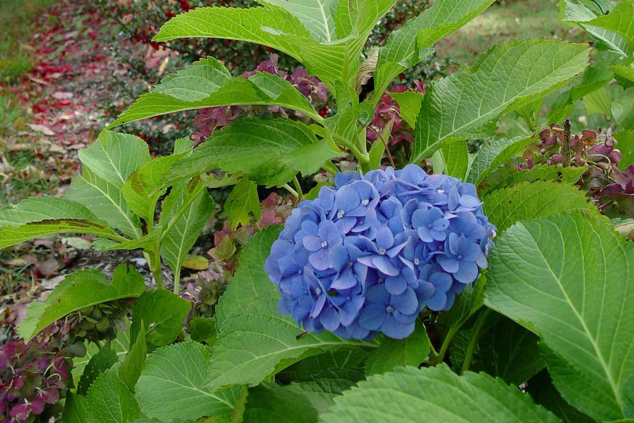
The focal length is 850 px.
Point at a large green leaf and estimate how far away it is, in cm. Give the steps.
Location: (214, 93)
Endpoints: (110, 126), (296, 89)
Span in the image = sqrt((296 - 110)**2 + (126 - 89)**2) = 190 px
Physical span ~ 14.5 cm
Depth = focal length * physical span / span in the image = 850 * 14.5 / 190 = 64.9 cm
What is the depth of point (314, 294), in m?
0.56
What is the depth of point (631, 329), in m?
0.53
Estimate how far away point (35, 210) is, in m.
0.79
